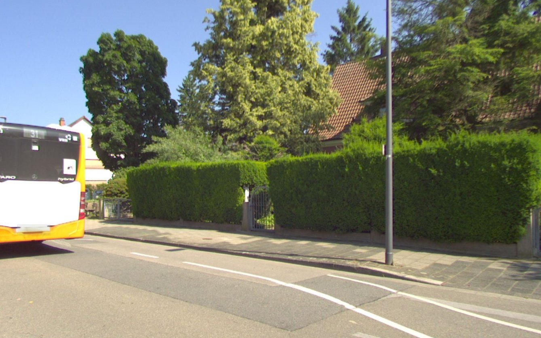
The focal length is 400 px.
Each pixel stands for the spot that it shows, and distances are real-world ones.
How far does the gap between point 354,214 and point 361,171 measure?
113cm

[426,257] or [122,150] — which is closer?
[426,257]

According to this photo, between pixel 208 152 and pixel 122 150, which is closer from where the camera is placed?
pixel 208 152

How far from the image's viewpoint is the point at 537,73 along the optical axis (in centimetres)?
1440

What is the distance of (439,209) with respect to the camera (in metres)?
9.63

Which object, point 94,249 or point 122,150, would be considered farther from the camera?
point 122,150

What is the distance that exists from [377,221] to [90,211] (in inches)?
282

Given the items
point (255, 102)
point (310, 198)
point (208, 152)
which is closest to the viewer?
point (310, 198)

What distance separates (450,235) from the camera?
31.6 ft

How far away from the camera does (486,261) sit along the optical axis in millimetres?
8300

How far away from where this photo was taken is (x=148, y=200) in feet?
55.0

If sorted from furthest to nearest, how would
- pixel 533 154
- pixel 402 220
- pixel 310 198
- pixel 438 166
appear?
pixel 310 198
pixel 402 220
pixel 438 166
pixel 533 154

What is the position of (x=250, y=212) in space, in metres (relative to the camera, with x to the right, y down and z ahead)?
(-0.69, 1.45, 13.73)

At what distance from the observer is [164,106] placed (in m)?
31.3

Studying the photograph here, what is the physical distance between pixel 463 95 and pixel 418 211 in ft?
22.4

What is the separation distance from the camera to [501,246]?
9.09 m

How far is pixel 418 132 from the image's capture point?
1858 cm

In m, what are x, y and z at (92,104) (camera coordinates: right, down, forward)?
(-13.53, -4.80, 29.75)

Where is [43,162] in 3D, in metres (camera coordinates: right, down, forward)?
(-5.01, -0.15, 8.54)

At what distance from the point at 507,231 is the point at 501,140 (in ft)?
6.09

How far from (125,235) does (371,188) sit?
320 inches

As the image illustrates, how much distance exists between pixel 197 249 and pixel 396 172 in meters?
5.46

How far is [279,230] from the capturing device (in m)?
12.8
